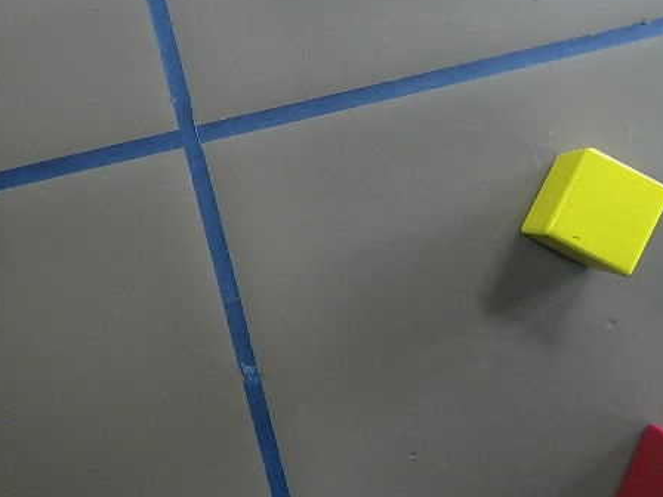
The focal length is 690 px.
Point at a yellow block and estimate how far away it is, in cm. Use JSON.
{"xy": [597, 210], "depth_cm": 34.3}
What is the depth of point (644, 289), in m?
0.396
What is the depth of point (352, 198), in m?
0.383
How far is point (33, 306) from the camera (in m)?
0.370
